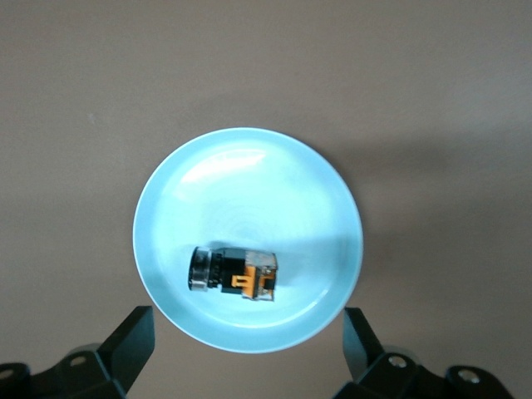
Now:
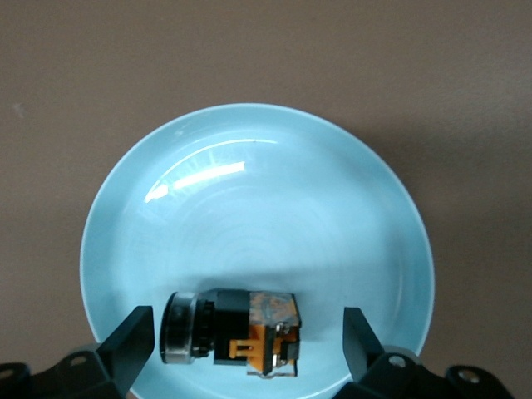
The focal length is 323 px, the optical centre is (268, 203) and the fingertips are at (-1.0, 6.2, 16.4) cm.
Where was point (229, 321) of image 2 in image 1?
[232, 263]
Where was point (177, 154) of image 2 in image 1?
[202, 156]
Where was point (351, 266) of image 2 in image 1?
[312, 238]
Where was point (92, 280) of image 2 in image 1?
[140, 239]
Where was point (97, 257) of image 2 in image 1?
[144, 223]
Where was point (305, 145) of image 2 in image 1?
[287, 157]
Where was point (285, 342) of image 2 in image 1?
[267, 279]
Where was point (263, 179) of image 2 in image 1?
[259, 176]
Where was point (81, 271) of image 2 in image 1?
[133, 232]
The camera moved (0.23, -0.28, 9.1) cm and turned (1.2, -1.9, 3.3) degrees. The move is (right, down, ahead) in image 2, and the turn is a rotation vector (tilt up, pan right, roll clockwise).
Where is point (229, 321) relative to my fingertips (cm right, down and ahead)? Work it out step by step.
In image 1: (232, 263)
Lens distortion: small
Without the rotation = (232, 263) rotated by (-1.2, 1.9, -3.3) degrees = (246, 272)
Shift in y = 272 − 321 = -49 px
Pixels from centre = 272 − 203 = 69 px
Depth = (focal length × move down − pixels from centre × move ahead) ÷ shift = (323 × (-0.28) − 69 × 9.1) ÷ (-49) = (-90.44 − 627.9) ÷ (-49) = -718.34 ÷ (-49) = 14.7 cm
Right of the camera = (x − centre x) × depth ÷ focal length = (229 − 268) × 14.7 ÷ 323 = -1.8 cm
Down from the camera = (y − centre y) × depth ÷ focal length = (321 − 203) × 14.7 ÷ 323 = 5.4 cm
From the fingertips = (right, down, depth) − fingertips = (-1.8, 5.4, 14.7) − (-1.0, 6.2, 16.4) = (-0.8, -0.8, -1.7) cm
Between the fingers? yes
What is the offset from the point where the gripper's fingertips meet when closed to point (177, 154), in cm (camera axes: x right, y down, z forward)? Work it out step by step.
In image 1: (202, 156)
Lens distortion: small
Without the rotation = (202, 156) rotated by (-1.2, 1.9, -3.3) degrees = (211, 167)
Shift in x = 211 − 177 = 34 px
Pixels from centre = 211 − 268 = -57 px
Depth = (focal length × move right − pixels from centre × move ahead) ÷ shift = (323 × 0.23 − (-57) × 9.1) ÷ 34 = (74.29 − (-518.7)) ÷ 34 = 592.99 ÷ 34 = 17.4 cm
Right of the camera = (x − centre x) × depth ÷ focal length = (177 − 268) × 17.4 ÷ 323 = -4.9 cm
Down from the camera = (y − centre y) × depth ÷ focal length = (154 − 203) × 17.4 ÷ 323 = -2.6 cm
From the fingertips = (right, down, depth) − fingertips = (-4.9, -2.6, 17.4) − (-1.0, 6.2, 16.4) = (-3.9, -8.8, 1.0) cm
Between the fingers? no
